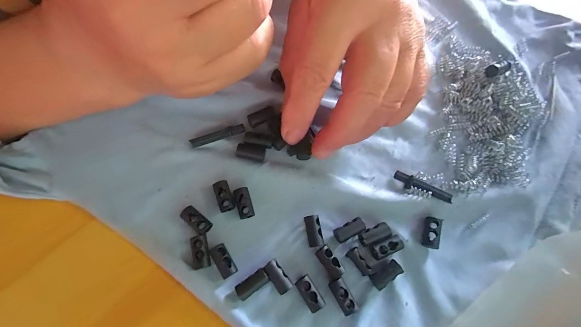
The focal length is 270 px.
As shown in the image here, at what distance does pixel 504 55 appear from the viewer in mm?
209

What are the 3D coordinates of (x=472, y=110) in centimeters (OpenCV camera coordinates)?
(12.8, -3.8, 19.1)

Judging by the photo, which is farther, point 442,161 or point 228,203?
point 442,161

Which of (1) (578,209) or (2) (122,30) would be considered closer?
(2) (122,30)

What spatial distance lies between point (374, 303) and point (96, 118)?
20.6 centimetres

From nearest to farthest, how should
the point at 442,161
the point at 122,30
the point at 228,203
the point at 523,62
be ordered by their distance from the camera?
the point at 122,30, the point at 228,203, the point at 442,161, the point at 523,62

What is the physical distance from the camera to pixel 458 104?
0.633 feet

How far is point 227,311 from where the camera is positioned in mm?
143

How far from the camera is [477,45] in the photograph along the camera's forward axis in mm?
213

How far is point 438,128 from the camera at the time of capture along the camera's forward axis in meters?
0.188

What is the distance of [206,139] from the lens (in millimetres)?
178

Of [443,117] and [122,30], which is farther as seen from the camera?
[443,117]

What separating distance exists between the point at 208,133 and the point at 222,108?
0.064 feet

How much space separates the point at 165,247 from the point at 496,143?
22.0 cm

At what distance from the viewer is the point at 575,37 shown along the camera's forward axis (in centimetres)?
21.7

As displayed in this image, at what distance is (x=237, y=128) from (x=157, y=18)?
0.295 feet

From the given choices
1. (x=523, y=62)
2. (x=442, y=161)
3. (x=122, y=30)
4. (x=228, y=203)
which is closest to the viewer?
(x=122, y=30)

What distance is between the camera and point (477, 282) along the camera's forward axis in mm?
157

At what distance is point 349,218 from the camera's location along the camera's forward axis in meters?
0.166

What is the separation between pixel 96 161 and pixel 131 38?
103 millimetres

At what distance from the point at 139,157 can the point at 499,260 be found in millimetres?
229

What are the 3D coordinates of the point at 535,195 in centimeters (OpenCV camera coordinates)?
(15.6, 2.1, 17.2)

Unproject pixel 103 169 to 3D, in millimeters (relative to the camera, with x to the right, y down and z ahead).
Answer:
(-113, 3, 164)
